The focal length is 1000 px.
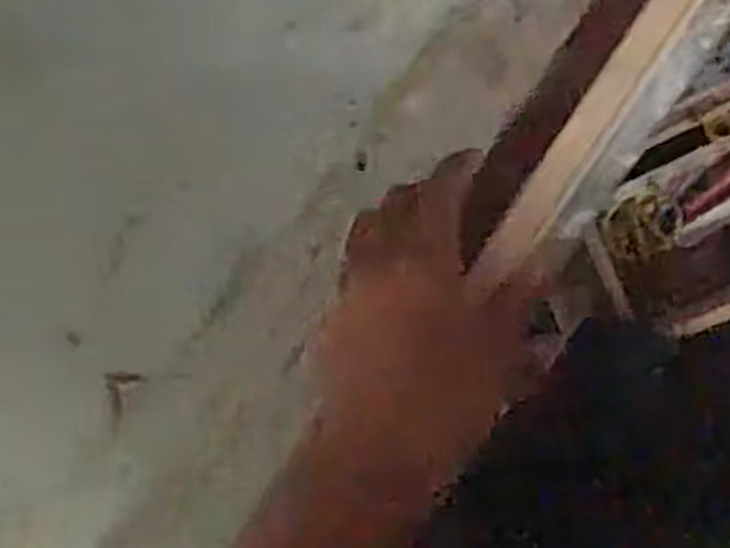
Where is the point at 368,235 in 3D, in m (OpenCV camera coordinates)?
(0.002, -0.018, 0.452)

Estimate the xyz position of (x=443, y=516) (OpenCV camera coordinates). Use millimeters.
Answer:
(34, 98, 427)

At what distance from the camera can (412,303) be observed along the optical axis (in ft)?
1.396

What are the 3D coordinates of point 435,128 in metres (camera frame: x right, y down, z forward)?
(0.038, -0.078, 0.534)

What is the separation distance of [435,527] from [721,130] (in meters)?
0.833

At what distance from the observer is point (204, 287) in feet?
1.868

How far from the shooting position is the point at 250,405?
568 millimetres

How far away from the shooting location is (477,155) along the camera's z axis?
466 millimetres

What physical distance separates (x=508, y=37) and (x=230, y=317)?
213mm

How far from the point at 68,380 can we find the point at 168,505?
0.088 m

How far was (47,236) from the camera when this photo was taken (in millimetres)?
586

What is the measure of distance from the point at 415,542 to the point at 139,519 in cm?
21.6

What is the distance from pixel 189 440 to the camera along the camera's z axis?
22.78 inches

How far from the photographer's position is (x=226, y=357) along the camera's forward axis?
57.0 centimetres

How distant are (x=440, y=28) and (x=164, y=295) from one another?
0.687 ft

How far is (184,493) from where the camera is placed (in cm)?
58.1

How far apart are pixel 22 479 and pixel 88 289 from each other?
0.109 m

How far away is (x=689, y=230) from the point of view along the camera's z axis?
122.8 centimetres
